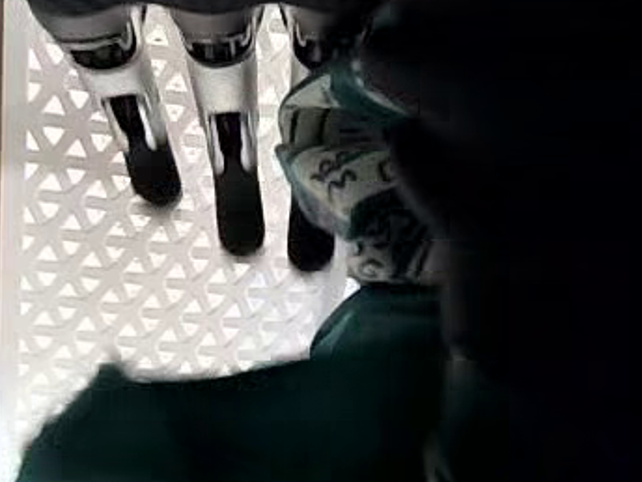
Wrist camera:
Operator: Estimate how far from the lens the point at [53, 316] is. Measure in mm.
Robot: About 272 millimetres from the camera.
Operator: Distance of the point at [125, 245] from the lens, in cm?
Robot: About 27.2 centimetres.
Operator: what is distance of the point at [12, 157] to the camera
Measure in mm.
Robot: 243 millimetres.
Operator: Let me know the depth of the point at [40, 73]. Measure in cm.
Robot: About 23.5 centimetres.
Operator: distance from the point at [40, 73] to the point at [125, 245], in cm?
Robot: Roughly 8.4 centimetres.
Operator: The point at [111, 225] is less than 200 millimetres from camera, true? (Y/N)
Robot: N
